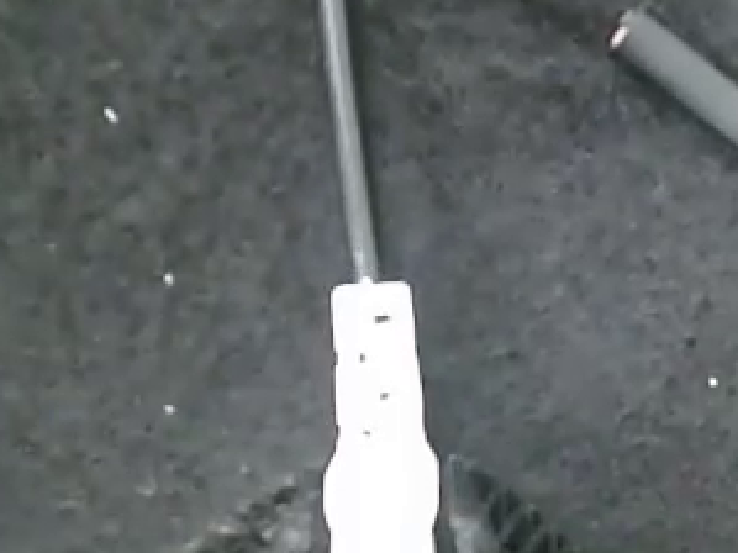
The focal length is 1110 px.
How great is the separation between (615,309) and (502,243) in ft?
0.05

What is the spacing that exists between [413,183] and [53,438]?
0.172 feet

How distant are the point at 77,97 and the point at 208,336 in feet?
0.09

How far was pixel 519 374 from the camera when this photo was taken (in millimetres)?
125

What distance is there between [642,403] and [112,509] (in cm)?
6.4

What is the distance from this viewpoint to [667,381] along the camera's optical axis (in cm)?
12.3

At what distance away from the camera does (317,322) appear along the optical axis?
12.6 cm

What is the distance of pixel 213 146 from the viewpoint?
12.2cm

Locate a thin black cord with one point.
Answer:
(334, 18)

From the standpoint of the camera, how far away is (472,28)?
0.379 feet

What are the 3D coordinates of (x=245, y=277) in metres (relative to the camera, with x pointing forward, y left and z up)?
(0.126, 0.014, 0.000)

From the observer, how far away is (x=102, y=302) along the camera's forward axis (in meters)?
0.13

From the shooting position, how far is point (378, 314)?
12.1cm

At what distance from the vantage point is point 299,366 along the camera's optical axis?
0.419 ft

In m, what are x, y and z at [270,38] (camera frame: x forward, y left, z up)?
(0.118, 0.010, 0.024)
